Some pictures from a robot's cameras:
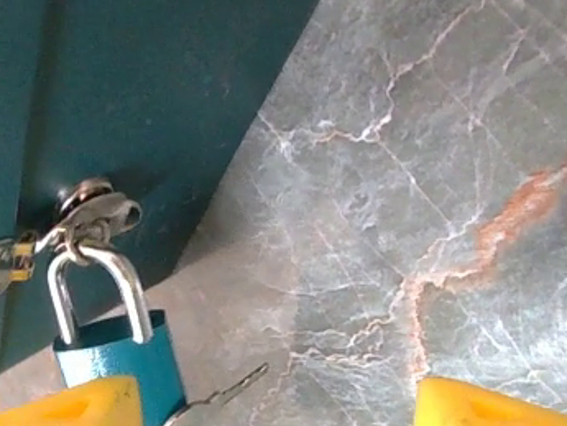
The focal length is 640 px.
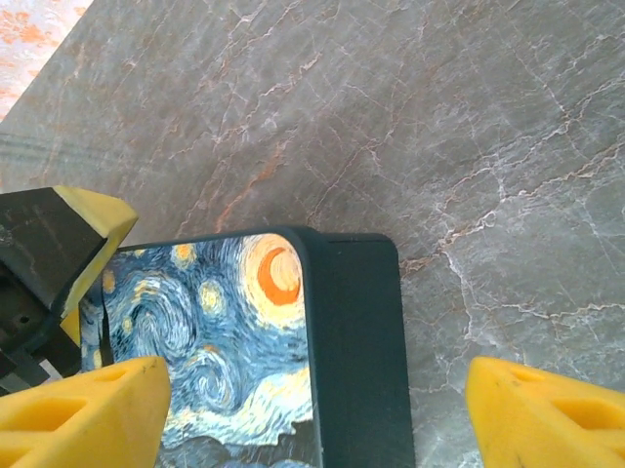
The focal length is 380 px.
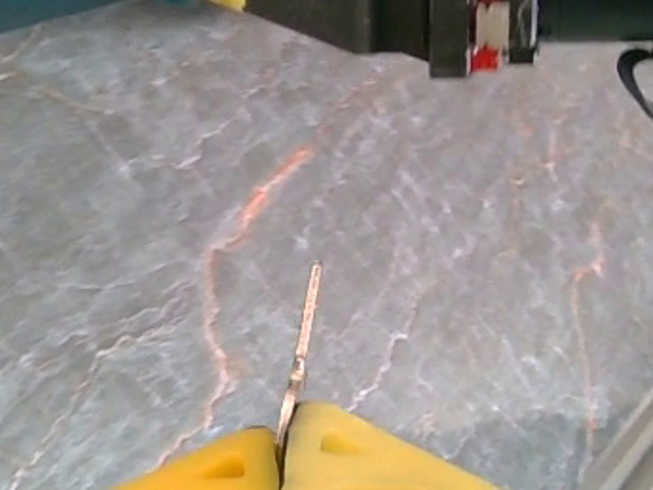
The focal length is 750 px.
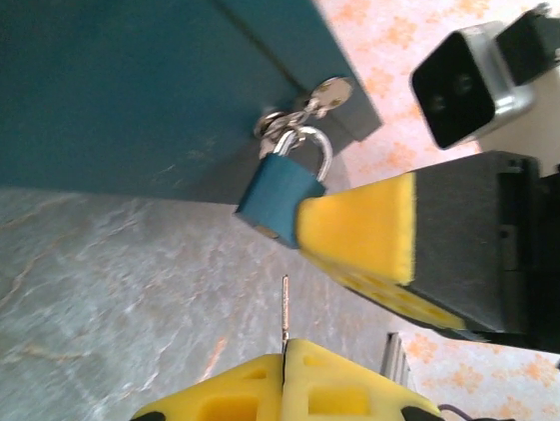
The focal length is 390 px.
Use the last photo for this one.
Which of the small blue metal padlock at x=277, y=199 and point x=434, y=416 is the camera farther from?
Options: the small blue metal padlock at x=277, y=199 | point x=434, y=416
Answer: the small blue metal padlock at x=277, y=199
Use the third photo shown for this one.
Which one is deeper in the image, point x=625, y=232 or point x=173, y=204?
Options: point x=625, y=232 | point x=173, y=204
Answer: point x=625, y=232
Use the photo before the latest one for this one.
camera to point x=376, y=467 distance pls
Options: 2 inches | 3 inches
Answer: 3 inches
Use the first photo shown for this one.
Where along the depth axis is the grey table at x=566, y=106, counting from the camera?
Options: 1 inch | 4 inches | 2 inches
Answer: 4 inches
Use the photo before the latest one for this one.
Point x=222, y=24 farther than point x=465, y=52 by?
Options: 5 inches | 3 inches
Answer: 5 inches
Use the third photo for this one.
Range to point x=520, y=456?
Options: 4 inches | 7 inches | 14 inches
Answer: 14 inches
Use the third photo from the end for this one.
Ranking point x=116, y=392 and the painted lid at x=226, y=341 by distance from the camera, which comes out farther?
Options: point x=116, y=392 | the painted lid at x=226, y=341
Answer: the painted lid at x=226, y=341
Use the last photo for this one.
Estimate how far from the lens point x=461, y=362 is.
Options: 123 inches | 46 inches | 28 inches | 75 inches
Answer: 28 inches
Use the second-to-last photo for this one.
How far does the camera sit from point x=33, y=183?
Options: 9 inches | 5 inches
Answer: 9 inches
